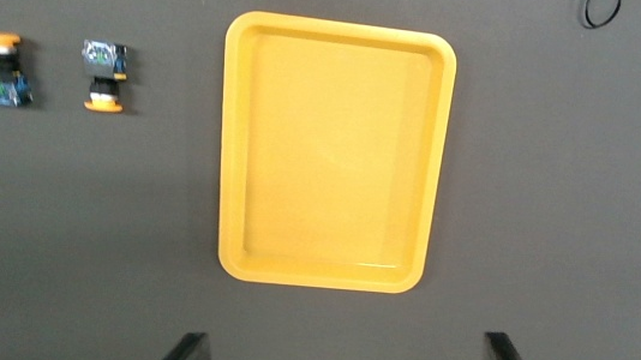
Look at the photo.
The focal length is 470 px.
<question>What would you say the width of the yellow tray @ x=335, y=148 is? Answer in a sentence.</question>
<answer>The real-world width of the yellow tray @ x=335, y=148 is close to 26.7 cm.</answer>
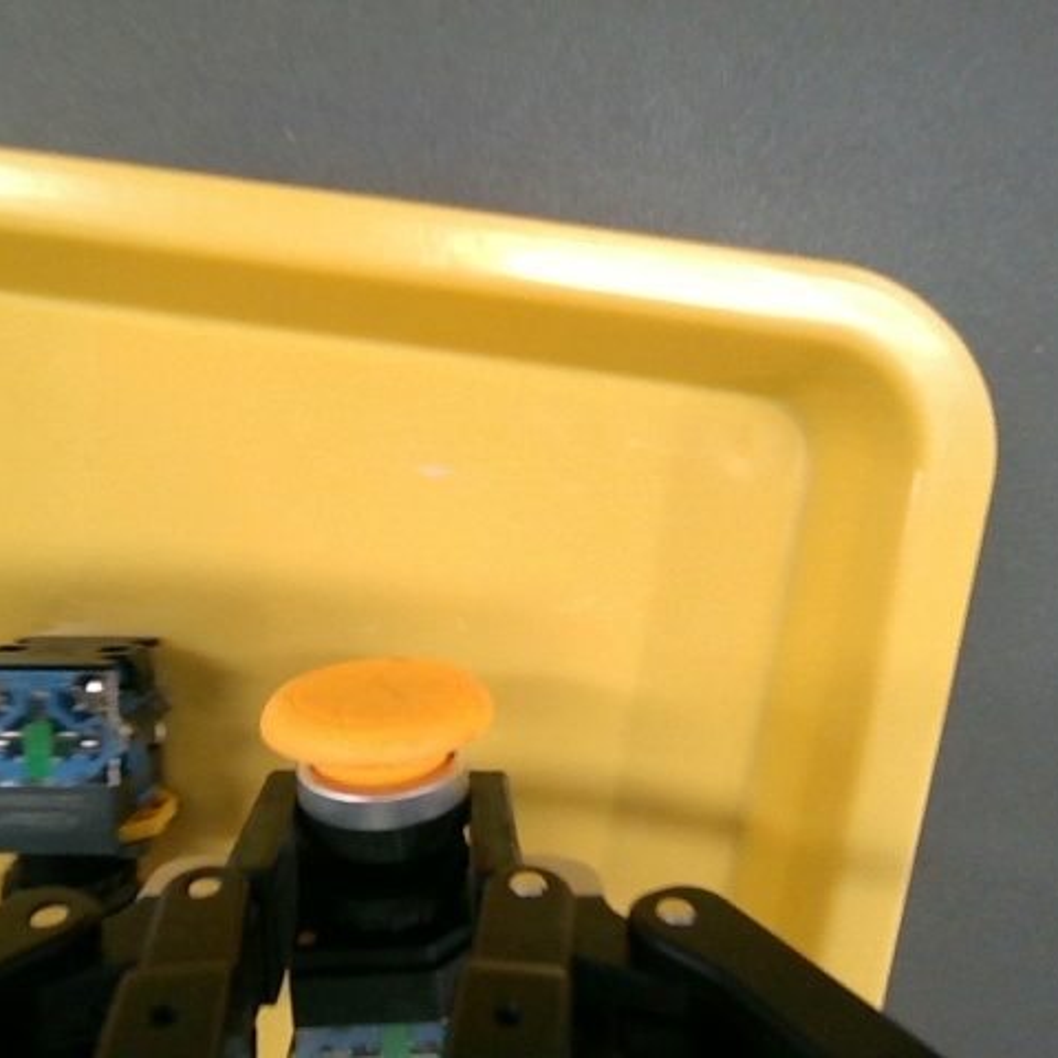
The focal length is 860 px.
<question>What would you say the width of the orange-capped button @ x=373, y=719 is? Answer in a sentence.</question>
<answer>The real-world width of the orange-capped button @ x=373, y=719 is close to 3.7 cm.</answer>
